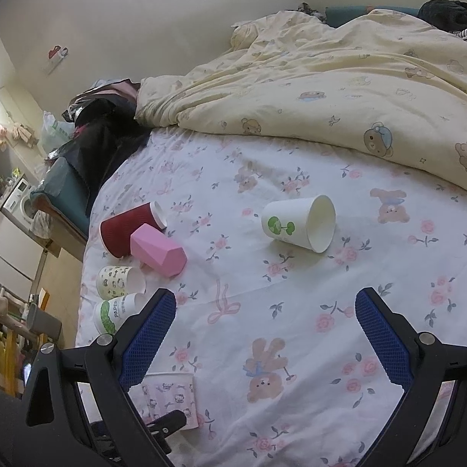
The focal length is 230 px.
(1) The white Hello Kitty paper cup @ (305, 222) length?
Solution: 3.7 in
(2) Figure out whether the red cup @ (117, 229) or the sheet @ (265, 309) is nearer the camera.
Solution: the sheet
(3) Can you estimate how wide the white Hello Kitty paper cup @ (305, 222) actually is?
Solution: 2.3 in
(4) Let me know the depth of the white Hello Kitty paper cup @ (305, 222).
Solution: 10.2 in
